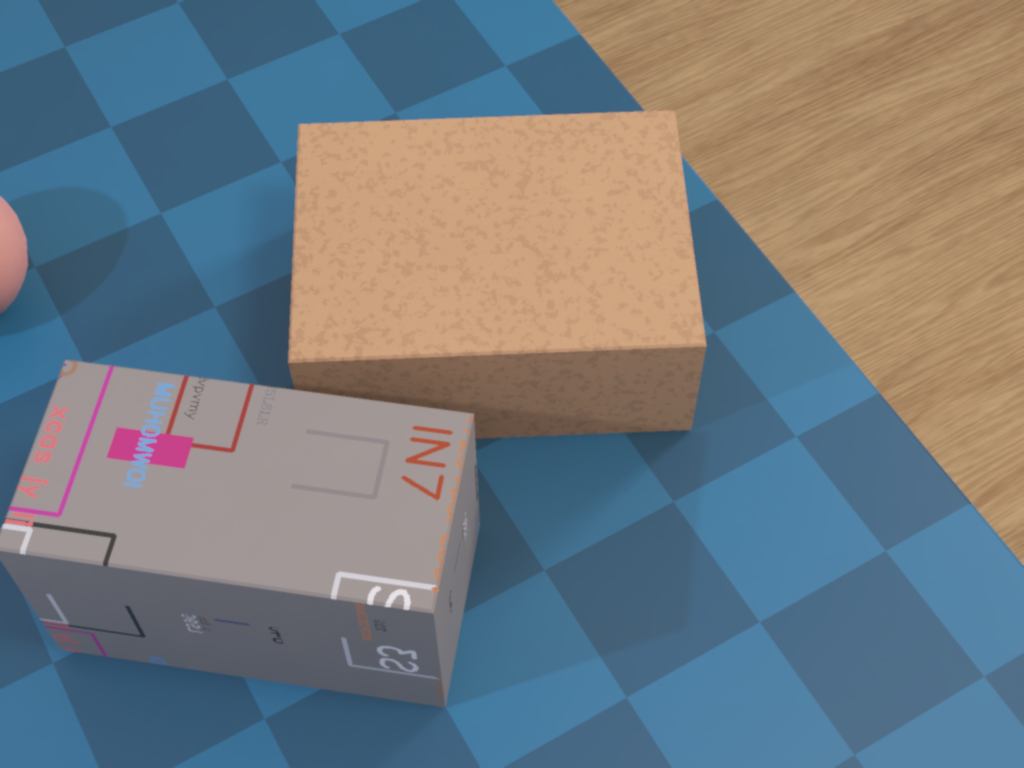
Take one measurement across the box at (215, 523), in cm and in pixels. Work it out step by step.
Physical size: about 13.9 cm
Edges: (15, 493), (472, 562)
Apparent size = sqrt((472 - 15)^2 + (562 - 493)^2) = 462 px
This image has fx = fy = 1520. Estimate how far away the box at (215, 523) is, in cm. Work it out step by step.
Depth = focal length * physical size / apparent size = 1520 * 13.9 / 462 = 45.7 cm
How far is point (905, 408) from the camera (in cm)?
152.8
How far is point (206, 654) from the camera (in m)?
0.470
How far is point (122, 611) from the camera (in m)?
0.450
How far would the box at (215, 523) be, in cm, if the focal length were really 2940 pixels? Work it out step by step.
Depth = focal length * physical size / apparent size = 2940 * 13.9 / 462 = 88.5 cm
